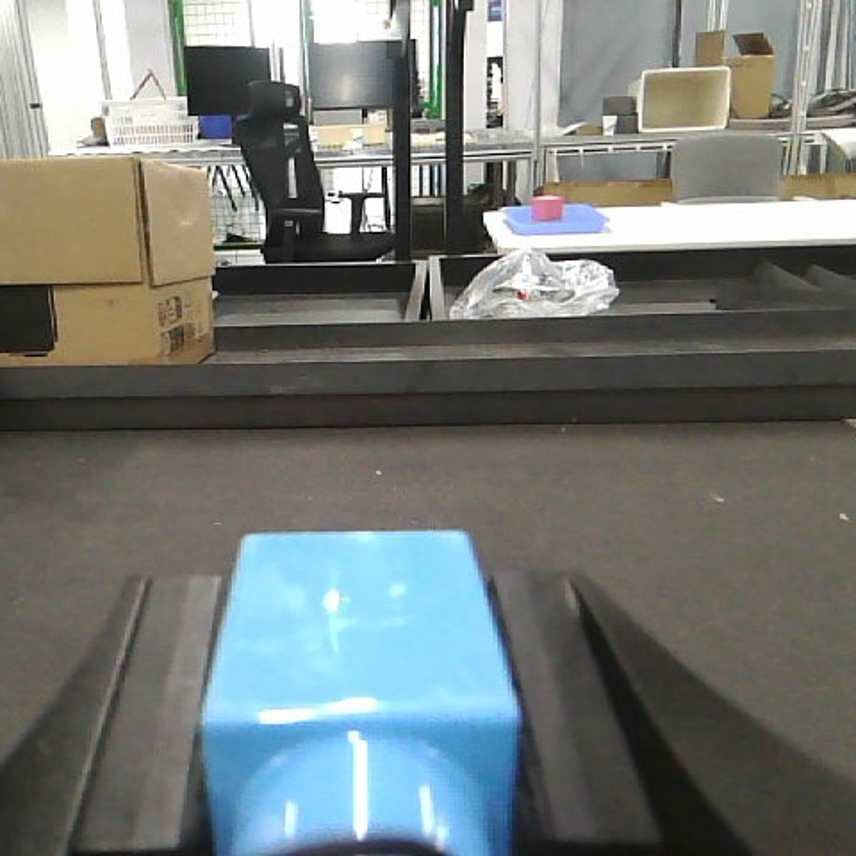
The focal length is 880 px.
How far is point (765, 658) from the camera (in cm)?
56.0
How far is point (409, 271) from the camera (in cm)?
176.1
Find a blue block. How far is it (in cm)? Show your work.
Location: (362, 712)
Endpoints: (207, 693), (514, 693)
Size in the image = 514 - 207 = 307 px
Physical size ≈ 2.8 cm
Distance = focal length × physical size / size in the image = 880 × 2.8 / 307 = 8.0 cm
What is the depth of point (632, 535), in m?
0.708
